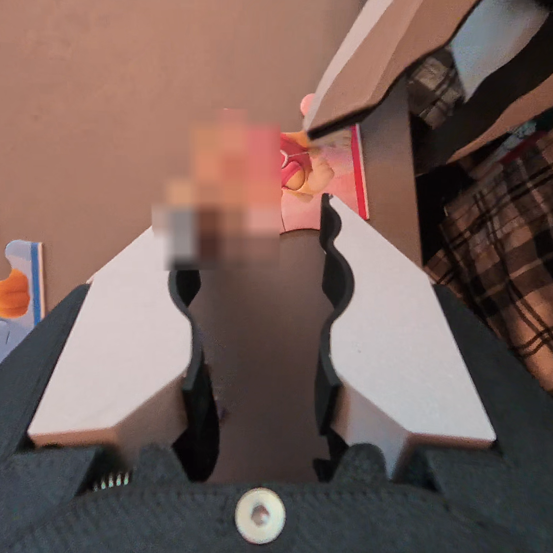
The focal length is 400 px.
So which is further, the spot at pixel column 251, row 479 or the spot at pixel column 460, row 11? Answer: the spot at pixel column 251, row 479
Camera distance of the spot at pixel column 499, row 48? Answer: around 14.5 centimeters
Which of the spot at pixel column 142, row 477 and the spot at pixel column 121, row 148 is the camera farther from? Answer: the spot at pixel column 121, row 148
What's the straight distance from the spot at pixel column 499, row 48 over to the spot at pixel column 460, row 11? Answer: around 5.5 centimeters
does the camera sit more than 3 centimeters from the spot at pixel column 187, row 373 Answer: yep
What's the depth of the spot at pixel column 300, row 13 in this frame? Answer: around 14.4 centimeters
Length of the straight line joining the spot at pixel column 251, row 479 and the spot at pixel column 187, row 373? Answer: around 11.4 centimeters
